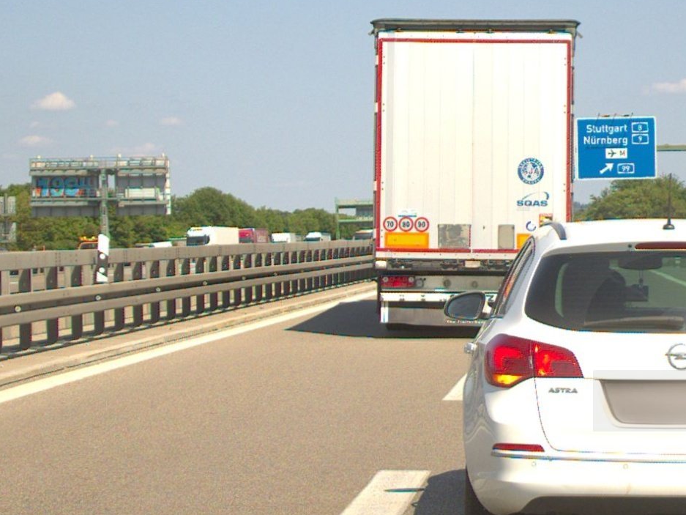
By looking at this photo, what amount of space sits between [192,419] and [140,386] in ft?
11.7

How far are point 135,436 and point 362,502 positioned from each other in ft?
14.1

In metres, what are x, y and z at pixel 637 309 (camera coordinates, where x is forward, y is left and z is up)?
(9.51, -1.12, -0.20)

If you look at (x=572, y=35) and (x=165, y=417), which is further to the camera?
(x=572, y=35)

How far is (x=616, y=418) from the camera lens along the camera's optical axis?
30.7 feet

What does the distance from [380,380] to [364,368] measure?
1672 mm

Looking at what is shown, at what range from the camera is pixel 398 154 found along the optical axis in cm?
3129

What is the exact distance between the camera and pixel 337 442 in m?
16.8

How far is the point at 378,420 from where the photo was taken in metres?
18.6

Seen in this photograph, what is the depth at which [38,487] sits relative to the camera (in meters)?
14.0

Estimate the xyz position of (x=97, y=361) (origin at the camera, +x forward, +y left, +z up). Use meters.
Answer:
(25.51, 2.48, -1.05)

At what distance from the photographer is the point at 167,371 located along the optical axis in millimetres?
24485

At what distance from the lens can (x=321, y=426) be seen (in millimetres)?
18034

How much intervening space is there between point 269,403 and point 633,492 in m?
11.2

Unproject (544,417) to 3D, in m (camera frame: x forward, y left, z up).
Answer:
(9.49, -0.76, -0.60)

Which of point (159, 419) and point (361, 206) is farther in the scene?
point (361, 206)

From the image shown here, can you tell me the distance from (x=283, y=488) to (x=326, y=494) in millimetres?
448

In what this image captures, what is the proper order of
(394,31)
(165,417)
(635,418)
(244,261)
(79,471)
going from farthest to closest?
(244,261), (394,31), (165,417), (79,471), (635,418)

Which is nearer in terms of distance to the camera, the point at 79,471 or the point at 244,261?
the point at 79,471

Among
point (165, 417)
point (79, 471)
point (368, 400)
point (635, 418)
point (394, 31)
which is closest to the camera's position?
point (635, 418)

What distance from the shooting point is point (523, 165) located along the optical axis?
103 ft

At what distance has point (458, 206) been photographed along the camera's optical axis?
103 ft

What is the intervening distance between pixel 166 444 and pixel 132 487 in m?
2.56
